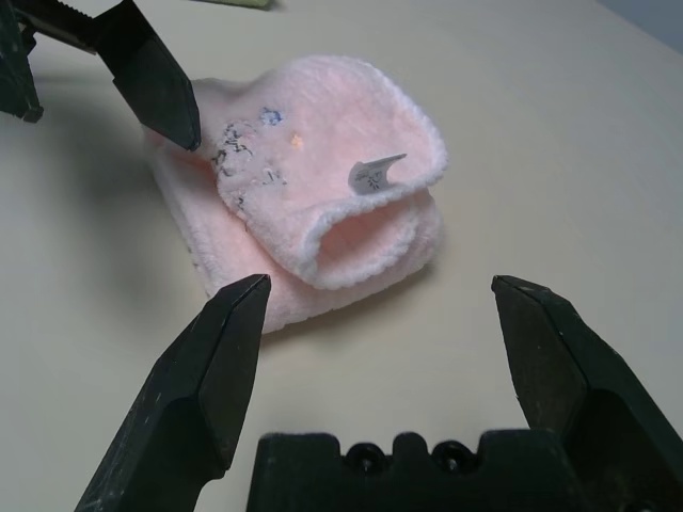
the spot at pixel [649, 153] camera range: 19.5in
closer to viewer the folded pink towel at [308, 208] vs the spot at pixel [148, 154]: the folded pink towel at [308, 208]
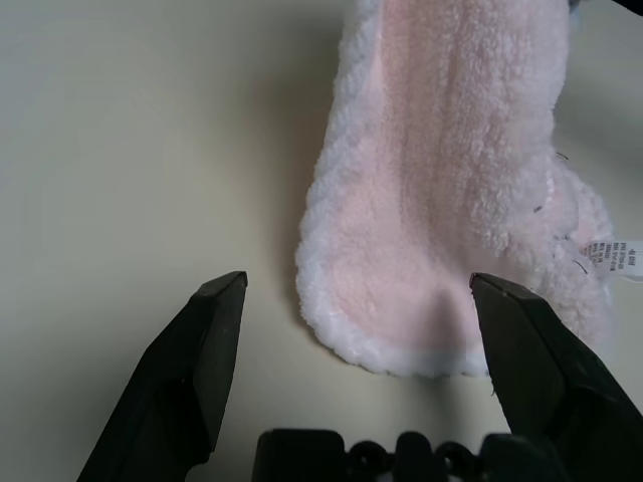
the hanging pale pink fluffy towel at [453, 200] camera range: 5.1in
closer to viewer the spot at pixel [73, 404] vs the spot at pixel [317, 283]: the spot at pixel [73, 404]
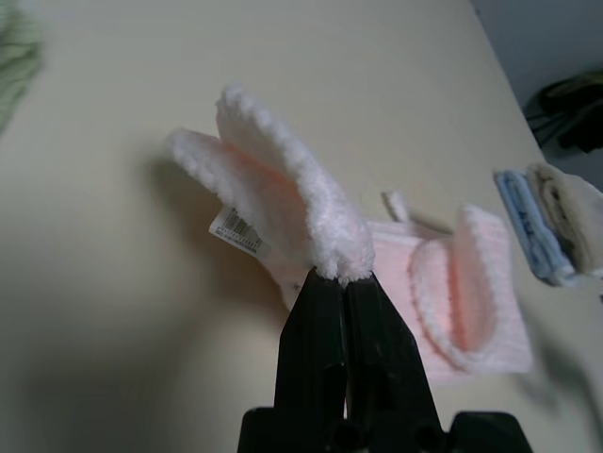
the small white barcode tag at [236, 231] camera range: 6.1in
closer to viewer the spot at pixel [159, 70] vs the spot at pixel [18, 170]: the spot at pixel [18, 170]
